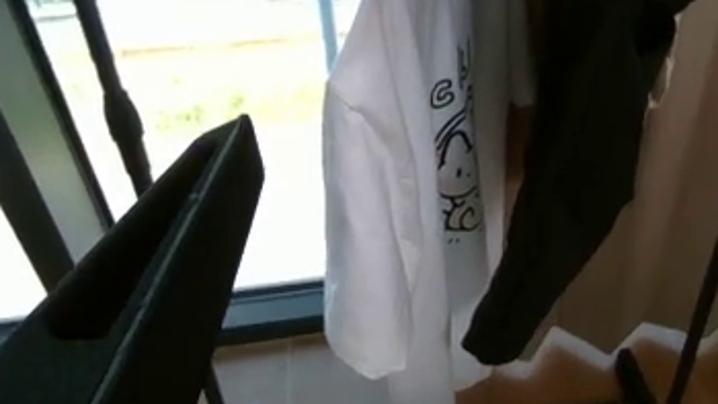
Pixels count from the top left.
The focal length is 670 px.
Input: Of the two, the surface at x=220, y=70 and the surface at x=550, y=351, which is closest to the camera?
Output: The surface at x=220, y=70
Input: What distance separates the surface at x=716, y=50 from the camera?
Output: Approximately 38.0 inches
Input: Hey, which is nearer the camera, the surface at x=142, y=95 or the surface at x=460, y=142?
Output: The surface at x=460, y=142
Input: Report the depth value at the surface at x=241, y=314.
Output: Approximately 61.7 inches
